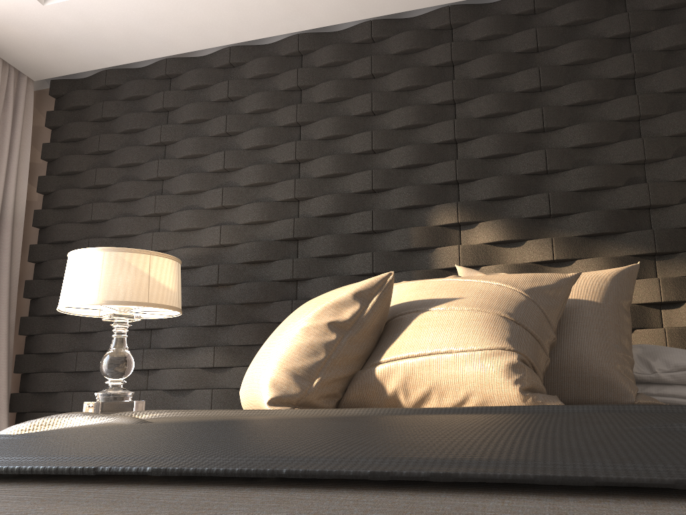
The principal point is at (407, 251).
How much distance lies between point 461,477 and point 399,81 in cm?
253

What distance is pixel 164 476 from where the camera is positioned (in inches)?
26.5

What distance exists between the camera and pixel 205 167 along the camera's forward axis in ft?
10.1

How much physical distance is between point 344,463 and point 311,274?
7.23ft

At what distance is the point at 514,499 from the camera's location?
53 cm

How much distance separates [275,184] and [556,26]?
153 centimetres

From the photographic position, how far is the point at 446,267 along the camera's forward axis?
8.53 feet

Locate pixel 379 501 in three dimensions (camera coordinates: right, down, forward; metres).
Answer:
(-0.03, 0.23, 0.54)

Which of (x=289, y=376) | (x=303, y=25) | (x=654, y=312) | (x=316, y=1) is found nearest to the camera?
(x=289, y=376)

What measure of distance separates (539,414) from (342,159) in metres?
2.02

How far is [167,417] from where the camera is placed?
129cm

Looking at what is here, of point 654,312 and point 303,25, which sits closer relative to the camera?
point 654,312

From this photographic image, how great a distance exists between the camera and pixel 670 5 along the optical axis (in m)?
2.58

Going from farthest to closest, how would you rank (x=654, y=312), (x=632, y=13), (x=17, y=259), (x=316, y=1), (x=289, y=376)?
(x=17, y=259) > (x=316, y=1) > (x=632, y=13) > (x=654, y=312) > (x=289, y=376)

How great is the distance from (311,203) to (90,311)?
42.4 inches

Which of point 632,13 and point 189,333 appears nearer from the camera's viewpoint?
point 632,13

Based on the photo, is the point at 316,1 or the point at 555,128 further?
the point at 316,1

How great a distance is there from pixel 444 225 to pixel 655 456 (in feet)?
6.92

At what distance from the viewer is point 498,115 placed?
8.85ft

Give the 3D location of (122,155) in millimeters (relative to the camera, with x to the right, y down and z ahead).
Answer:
(-1549, -520, 3206)

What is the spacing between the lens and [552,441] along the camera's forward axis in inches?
26.6

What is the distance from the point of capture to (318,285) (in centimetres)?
275

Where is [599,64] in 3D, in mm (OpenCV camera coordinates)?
(857, -835, 2627)
